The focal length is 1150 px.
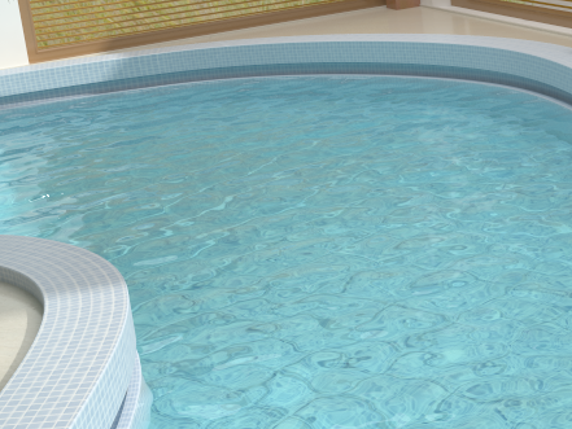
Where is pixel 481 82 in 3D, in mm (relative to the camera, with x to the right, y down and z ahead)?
(1676, -1130, 9714)

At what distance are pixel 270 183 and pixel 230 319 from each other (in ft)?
7.34

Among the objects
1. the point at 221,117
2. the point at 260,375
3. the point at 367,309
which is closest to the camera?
the point at 260,375

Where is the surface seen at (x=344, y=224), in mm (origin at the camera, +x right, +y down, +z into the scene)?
(334, 58, 6573)

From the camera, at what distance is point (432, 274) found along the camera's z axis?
5.67m

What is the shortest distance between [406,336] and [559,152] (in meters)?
2.85

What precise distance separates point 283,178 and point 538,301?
2833 mm

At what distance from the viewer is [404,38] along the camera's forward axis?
1039 centimetres

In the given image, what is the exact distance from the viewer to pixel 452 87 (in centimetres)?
970

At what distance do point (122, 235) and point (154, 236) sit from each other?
230 mm

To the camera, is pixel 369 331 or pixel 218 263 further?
pixel 218 263

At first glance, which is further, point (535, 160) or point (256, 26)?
point (256, 26)

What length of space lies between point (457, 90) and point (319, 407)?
5.53m

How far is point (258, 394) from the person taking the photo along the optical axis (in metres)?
4.69

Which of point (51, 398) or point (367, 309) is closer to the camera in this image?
point (51, 398)

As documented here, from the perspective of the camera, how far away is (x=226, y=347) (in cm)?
517

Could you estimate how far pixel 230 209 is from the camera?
7.16 meters

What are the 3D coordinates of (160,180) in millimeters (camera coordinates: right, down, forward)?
(-862, -237, 8020)

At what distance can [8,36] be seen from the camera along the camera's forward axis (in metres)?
11.9

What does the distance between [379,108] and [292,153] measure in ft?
4.35

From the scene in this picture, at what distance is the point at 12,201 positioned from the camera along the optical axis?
315 inches

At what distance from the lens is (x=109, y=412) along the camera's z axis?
4313 millimetres

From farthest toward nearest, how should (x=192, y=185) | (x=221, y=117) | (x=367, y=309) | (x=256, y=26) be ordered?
(x=256, y=26), (x=221, y=117), (x=192, y=185), (x=367, y=309)
